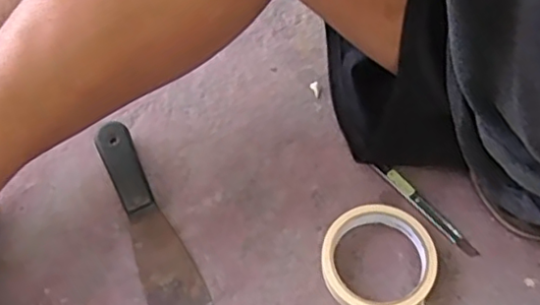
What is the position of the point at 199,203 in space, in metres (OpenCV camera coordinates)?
(-0.065, 0.046, 0.567)

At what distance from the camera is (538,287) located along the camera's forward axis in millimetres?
515

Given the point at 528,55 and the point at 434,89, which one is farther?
the point at 434,89

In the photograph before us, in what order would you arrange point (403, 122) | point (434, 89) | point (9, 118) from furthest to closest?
1. point (403, 122)
2. point (434, 89)
3. point (9, 118)

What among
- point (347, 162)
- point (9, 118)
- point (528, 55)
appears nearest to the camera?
point (9, 118)

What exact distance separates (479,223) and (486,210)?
1.5 cm

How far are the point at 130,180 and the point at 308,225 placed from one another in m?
0.170

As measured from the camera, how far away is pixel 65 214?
0.565m

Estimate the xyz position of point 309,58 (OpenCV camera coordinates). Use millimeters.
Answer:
(41, -98, 647)

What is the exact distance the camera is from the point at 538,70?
0.319m

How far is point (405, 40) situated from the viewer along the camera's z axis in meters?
0.471

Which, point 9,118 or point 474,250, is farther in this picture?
point 474,250

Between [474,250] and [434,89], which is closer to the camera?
[434,89]

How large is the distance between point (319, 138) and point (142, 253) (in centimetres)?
19.8

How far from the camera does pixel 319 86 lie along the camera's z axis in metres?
0.626

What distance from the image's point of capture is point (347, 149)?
0.586 metres

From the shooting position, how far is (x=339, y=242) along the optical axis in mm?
539

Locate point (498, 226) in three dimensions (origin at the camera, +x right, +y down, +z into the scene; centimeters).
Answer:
(19.9, 6.5, 54.5)

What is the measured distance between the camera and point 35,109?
0.280 meters

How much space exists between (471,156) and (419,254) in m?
0.096

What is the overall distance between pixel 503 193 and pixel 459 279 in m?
0.085

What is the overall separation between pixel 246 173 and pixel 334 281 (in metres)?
0.133

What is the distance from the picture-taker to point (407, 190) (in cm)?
55.8
